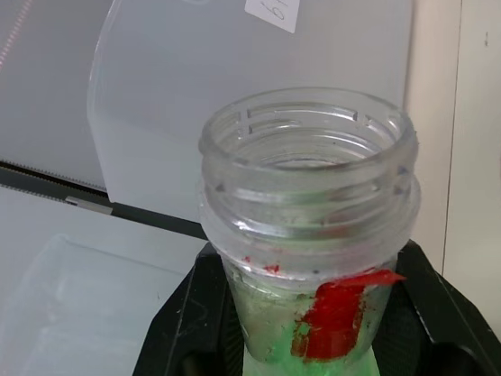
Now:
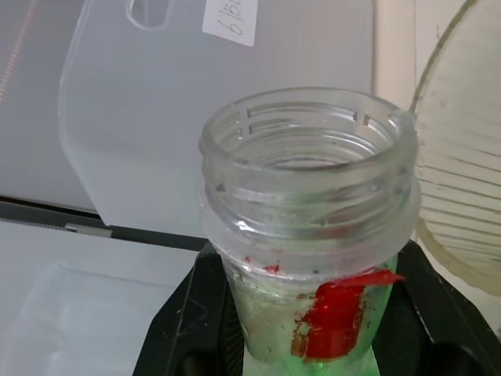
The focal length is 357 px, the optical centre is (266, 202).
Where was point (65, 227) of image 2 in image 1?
[65, 200]
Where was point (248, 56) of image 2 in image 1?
[288, 42]
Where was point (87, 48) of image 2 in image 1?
[125, 14]
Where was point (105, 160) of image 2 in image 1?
[131, 133]
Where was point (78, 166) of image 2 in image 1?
[101, 137]
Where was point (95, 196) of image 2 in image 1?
[107, 171]
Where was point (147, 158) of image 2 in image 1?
[174, 136]
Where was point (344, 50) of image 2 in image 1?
[383, 49]
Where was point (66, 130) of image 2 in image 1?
[94, 98]
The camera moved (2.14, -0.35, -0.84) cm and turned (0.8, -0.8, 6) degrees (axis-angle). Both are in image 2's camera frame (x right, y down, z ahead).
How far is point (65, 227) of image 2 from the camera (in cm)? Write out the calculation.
Same point in image 1: (65, 200)
Lens distortion: small
Without the rotation = (65, 200) rotated by (-0.8, 0.8, -6) degrees = (73, 226)
Shift in x = 73 - 65 = 8 px, too small to triangulate
Depth ~ 65.1 cm
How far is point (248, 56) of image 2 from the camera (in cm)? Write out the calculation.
Same point in image 1: (288, 42)
Lens distortion: small
Without the rotation = (288, 42) rotated by (-0.8, 0.8, -6) degrees = (276, 46)
Shift in x = 276 - 248 = 28 px
Pixels from centre = 276 - 266 = 10 px
Depth = (focal length * move right - pixels from centre * move ahead) / shift = (357 * 2.14 - 10 * (-0.84)) / 28 = (763.98 - (-8.4)) / 28 = 772.38 / 28 = 27.6 cm
